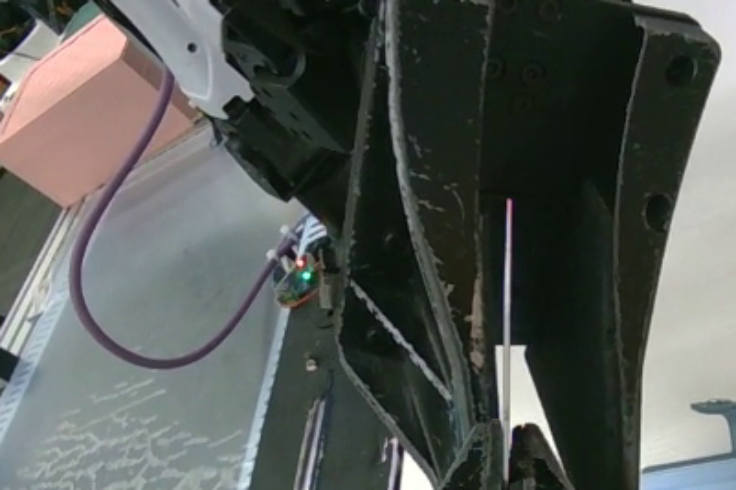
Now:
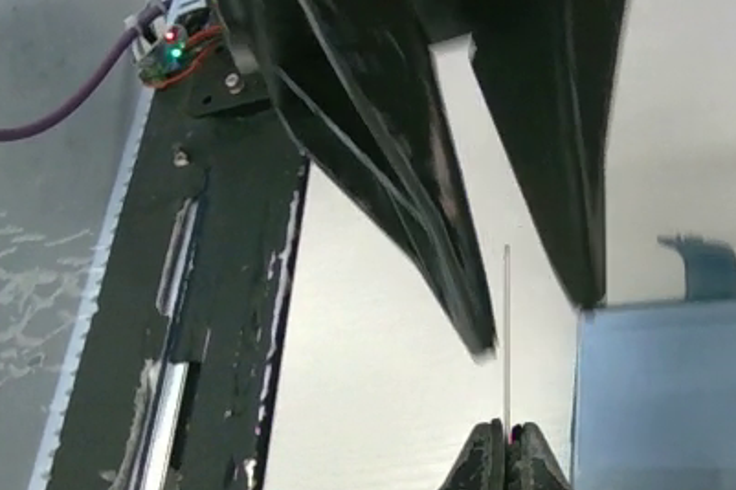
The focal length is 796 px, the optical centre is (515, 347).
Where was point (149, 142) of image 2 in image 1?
[286, 352]
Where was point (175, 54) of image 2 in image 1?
[305, 277]
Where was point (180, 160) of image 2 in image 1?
[310, 366]
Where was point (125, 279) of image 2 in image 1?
[269, 471]
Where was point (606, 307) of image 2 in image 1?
[663, 464]
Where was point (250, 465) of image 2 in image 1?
out of view
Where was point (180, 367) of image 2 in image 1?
out of view
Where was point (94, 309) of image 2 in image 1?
out of view
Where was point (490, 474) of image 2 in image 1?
on the gripper
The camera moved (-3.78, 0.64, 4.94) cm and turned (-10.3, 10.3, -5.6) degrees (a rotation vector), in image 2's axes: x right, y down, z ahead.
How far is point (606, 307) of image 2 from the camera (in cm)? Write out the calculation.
Same point in image 1: (663, 464)
Lens distortion: small
Corrected for the turn = (663, 464) rotated by (10.3, -10.3, 5.6) degrees = (512, 326)
Shift in x = 512 − 606 = -94 px
Pixels from centre = 512 − 515 = -3 px
Depth = (focal length × move right − pixels from centre × move ahead) ÷ shift = (796 × (-3.78) − (-3) × 4.94) ÷ (-94) = (-3008.88 − (-14.82)) ÷ (-94) = -2994.06 ÷ (-94) = 31.9 cm
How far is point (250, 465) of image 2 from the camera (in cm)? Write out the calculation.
Same point in image 1: out of view, so can't triangulate
Estimated depth ≈ 34.6 cm
